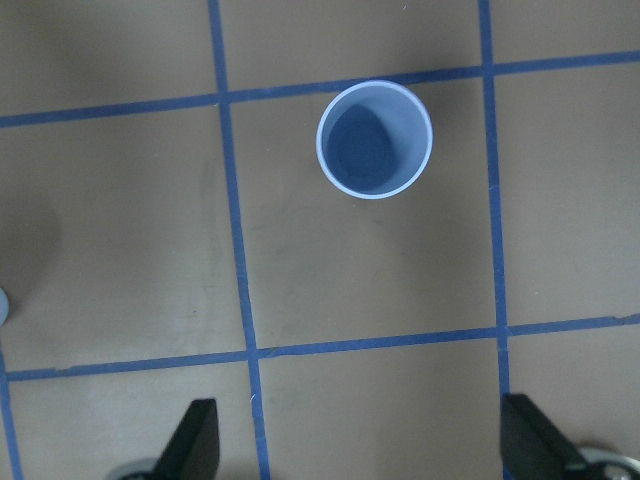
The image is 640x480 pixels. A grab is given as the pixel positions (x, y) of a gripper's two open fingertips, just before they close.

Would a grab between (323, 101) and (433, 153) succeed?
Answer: Yes

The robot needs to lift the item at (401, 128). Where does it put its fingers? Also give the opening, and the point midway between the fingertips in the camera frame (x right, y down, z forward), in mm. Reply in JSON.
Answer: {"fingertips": [[330, 97], [409, 190]], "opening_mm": 90, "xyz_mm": [36, -71, 344]}

